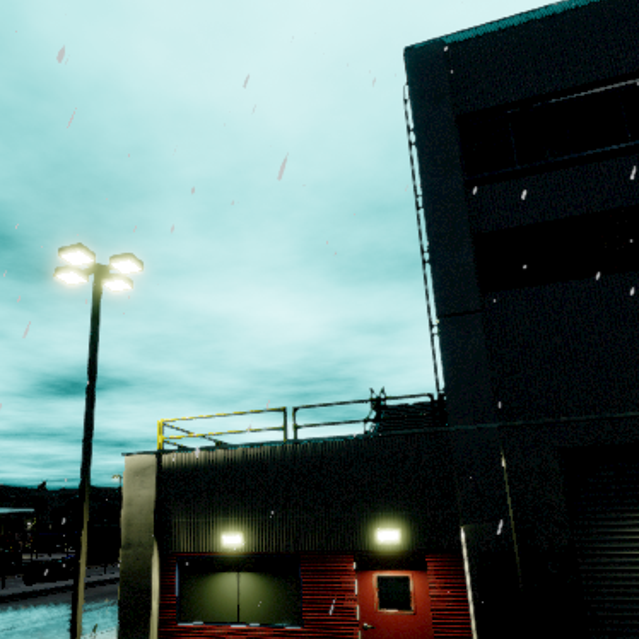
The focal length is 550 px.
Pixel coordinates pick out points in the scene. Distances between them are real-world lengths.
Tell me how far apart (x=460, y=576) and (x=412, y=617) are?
4.29 feet

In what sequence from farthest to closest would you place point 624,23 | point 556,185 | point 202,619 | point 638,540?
1. point 624,23
2. point 556,185
3. point 202,619
4. point 638,540

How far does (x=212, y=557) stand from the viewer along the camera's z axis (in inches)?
481

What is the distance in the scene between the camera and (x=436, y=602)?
1077 cm

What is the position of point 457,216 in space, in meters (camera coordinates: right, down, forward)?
(3.11, -2.31, 13.33)

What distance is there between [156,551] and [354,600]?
190 inches

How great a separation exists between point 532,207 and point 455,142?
2455 mm

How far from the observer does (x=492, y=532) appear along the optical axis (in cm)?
1081

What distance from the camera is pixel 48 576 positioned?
110 feet

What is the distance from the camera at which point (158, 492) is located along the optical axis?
1286 centimetres

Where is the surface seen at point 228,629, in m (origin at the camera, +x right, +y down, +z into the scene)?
(-2.07, 6.97, 11.49)

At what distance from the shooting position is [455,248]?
13065mm

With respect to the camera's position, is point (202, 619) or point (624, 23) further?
point (624, 23)

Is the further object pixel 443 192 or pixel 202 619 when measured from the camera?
pixel 443 192

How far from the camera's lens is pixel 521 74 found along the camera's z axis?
47.3ft

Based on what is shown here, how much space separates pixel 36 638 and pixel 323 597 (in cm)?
1134

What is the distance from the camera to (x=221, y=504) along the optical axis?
41.0 ft

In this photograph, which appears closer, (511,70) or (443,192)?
(443,192)

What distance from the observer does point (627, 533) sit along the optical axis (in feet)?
35.3

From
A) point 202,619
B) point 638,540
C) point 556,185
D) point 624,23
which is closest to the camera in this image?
point 638,540

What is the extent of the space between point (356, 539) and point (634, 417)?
6.03 meters

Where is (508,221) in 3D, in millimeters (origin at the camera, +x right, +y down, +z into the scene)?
(4218, -2154, 13209)

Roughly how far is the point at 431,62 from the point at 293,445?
1030 cm
